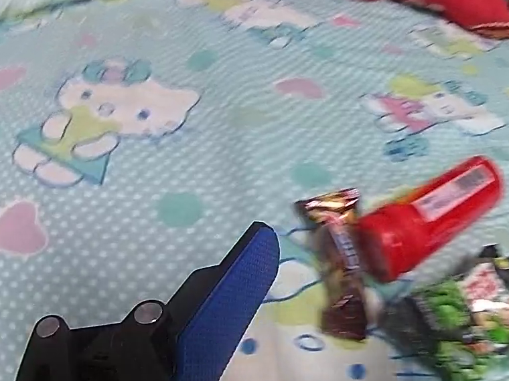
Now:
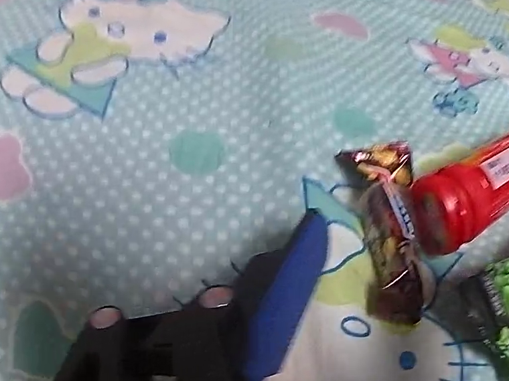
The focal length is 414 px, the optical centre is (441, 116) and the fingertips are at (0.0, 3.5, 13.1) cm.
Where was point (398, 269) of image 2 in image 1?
[343, 294]
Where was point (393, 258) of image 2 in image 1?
[340, 286]
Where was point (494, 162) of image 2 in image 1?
[428, 198]
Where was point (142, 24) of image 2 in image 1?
[128, 103]
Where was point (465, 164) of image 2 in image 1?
[400, 203]
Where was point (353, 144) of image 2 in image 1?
[310, 193]
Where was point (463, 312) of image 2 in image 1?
[409, 330]
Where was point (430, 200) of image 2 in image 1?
[371, 236]
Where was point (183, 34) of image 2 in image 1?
[162, 110]
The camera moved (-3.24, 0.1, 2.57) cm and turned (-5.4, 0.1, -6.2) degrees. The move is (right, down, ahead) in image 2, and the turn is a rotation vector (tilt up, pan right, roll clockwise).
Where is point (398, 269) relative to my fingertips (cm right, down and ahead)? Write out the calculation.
Match in image 1: (343, 294)
Lens distortion: too large to triangulate
Estimated depth ≈ 13.6 cm
Right of the camera ≈ -1.5 cm
Down from the camera ≈ 5.3 cm
Offset = (right, down, depth) - fingertips = (-1.5, 5.3, 13.6) - (0.0, 3.5, 13.1) = (-1.5, 1.8, 0.5) cm
Would the fingertips close on that exact spot? no
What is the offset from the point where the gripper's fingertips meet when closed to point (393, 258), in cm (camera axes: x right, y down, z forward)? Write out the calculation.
Match in image 1: (340, 286)
Lens distortion: too large to triangulate
Estimated depth ≈ 14.0 cm
Right of the camera ≈ -1.7 cm
Down from the camera ≈ 5.0 cm
Offset = (right, down, depth) - fingertips = (-1.7, 5.0, 14.0) - (0.0, 3.5, 13.1) = (-1.7, 1.5, 0.9) cm
Would the fingertips close on that exact spot? maybe
